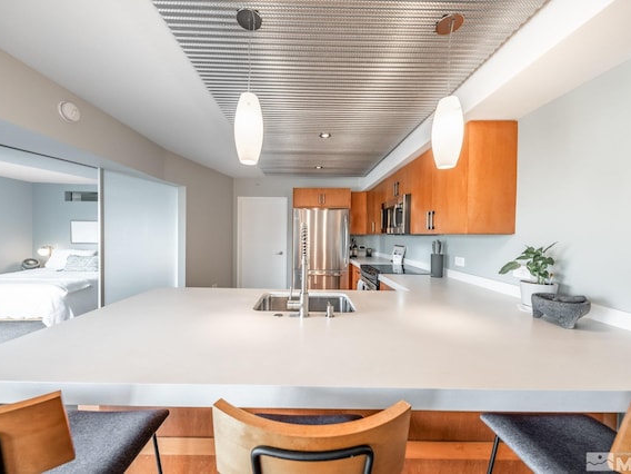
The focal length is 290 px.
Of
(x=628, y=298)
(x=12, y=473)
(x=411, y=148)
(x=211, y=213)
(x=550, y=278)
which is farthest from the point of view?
(x=211, y=213)

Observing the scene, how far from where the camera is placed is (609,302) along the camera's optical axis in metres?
1.43

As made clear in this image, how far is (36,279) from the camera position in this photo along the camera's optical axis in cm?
402

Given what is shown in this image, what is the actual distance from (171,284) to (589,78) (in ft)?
14.5

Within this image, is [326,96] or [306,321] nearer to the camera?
[306,321]

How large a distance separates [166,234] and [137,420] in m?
3.46

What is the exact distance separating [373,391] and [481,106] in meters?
1.82

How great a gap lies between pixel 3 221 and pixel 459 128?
7395 mm

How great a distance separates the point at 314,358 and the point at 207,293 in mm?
1231

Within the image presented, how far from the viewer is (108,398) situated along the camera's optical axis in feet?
2.59

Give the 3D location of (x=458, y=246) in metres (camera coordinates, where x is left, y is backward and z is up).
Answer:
(-1.33, -2.75, -0.09)

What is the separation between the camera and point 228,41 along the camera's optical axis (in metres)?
1.50

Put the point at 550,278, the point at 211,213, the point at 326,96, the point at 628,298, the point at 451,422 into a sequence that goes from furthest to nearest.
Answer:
the point at 211,213 > the point at 326,96 > the point at 550,278 > the point at 628,298 > the point at 451,422

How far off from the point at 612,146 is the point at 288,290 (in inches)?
74.4

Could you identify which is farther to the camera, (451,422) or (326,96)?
(326,96)

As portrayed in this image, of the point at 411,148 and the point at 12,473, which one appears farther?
the point at 411,148

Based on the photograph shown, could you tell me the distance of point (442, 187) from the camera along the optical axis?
232cm

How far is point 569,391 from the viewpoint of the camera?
81cm

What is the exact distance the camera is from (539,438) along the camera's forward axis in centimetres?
89

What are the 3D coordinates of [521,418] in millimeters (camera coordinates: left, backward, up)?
(-682, -981, -603)

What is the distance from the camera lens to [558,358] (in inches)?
39.6

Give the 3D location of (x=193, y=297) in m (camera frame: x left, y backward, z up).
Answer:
(0.78, -1.82, -0.39)

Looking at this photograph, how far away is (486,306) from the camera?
5.71 feet
